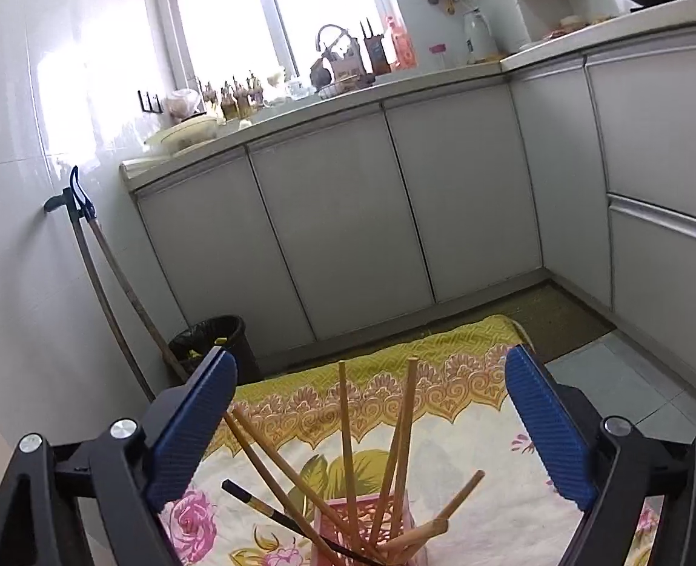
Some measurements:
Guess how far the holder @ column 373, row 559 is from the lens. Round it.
~23 centimeters
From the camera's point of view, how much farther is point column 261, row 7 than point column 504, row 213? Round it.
~29 centimeters
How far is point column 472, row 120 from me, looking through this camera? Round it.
~98 centimeters
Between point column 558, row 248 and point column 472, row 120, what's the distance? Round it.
~47 centimeters
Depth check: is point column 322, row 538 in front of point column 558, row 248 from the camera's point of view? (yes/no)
yes
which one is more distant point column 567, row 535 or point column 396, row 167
point column 396, row 167
